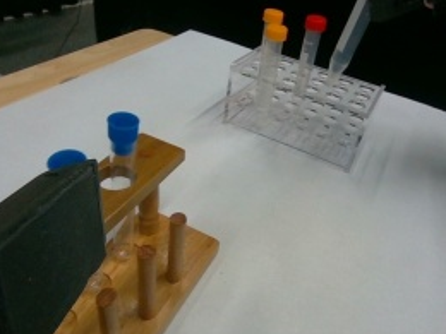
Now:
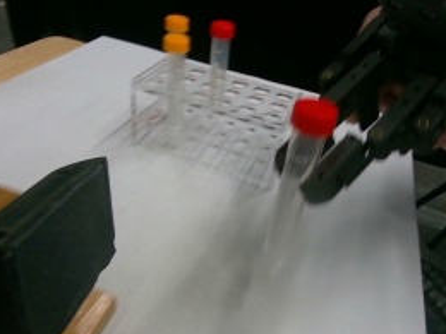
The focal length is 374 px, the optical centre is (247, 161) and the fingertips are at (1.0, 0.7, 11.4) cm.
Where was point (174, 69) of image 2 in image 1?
[268, 56]
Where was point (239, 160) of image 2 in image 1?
[320, 143]
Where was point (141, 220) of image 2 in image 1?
[234, 186]
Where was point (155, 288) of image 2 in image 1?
[249, 241]
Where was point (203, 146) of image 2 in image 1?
[287, 128]
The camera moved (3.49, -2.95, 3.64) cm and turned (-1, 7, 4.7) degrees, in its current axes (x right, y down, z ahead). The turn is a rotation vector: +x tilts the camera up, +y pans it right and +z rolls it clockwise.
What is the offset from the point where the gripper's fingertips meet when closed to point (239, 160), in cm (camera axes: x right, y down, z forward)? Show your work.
Same point in image 1: (320, 143)
Lens distortion: small
Corrected for the turn = (320, 143) rotated by (1, -7, -4.7) degrees = (272, 133)
Disparity in x = 272 − 239 = 33 px
Pixels from centre = 272 − 247 = 25 px
Depth = (focal length × move right − pixels from centre × move ahead) ÷ disparity = (374 × 3.49 − 25 × 3.64) ÷ 33 = (1305.26 − 91) ÷ 33 = 1214.26 ÷ 33 = 36.8 cm
Right of the camera = (x − centre x) × depth ÷ focal length = (239 − 247) × 36.8 ÷ 374 = -0.8 cm
Down from the camera = (y − centre y) × depth ÷ focal length = (160 − 161) × 36.8 ÷ 374 = -0.1 cm
From the fingertips = (right, down, depth) − fingertips = (-0.8, -0.1, 36.8) − (1.0, 0.7, 11.4) = (-1.8, -0.8, 25.4) cm
Between the fingers? no
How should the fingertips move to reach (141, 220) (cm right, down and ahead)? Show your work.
Same point in image 1: (234, 186)
Lens distortion: small
Corrected for the turn = (234, 186) rotated by (1, -7, -4.7) degrees = (190, 183)
Disparity in x = 190 − 141 = 49 px
Pixels from centre = 190 − 247 = -57 px
Depth = (focal length × move right − pixels from centre × move ahead) ÷ disparity = (374 × 3.49 − (-57) × 3.64) ÷ 49 = (1305.26 − (-207.48)) ÷ 49 = 1512.74 ÷ 49 = 30.9 cm
Right of the camera = (x − centre x) × depth ÷ focal length = (141 − 247) × 30.9 ÷ 374 = -8.8 cm
Down from the camera = (y − centre y) × depth ÷ focal length = (220 − 161) × 30.9 ÷ 374 = 4.9 cm
From the fingertips = (right, down, depth) − fingertips = (-8.8, 4.9, 30.9) − (1.0, 0.7, 11.4) = (-9.8, 4.2, 19.5) cm
Between the fingers? no
